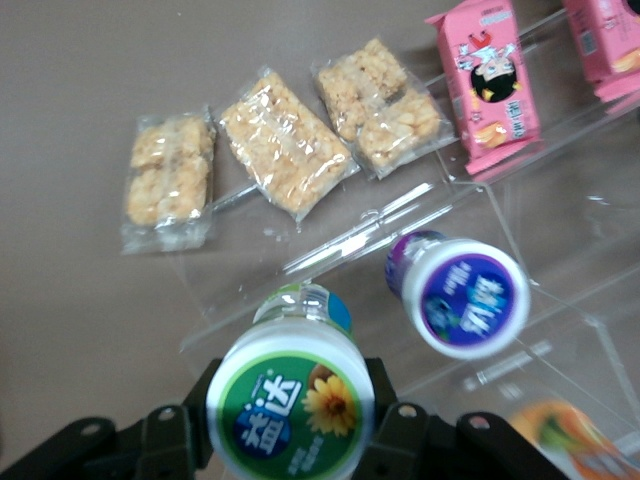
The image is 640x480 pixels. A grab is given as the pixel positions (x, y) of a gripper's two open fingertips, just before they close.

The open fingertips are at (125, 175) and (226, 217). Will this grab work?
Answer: Yes

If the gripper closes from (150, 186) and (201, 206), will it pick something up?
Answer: No

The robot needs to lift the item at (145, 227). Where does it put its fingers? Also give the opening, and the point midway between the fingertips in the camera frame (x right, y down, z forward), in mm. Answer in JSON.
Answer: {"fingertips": [[121, 179], [226, 174]], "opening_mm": 88, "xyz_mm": [-125, -53, 317]}

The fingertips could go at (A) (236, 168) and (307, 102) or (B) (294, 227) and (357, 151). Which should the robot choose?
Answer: A

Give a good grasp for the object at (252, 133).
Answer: [[239, 181], [320, 109]]

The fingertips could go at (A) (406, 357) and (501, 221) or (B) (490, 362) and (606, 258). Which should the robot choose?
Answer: A

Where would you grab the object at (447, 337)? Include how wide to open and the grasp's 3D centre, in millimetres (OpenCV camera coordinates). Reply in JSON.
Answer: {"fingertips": [[408, 346], [491, 228]], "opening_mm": 77, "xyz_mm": [66, 25, 204]}

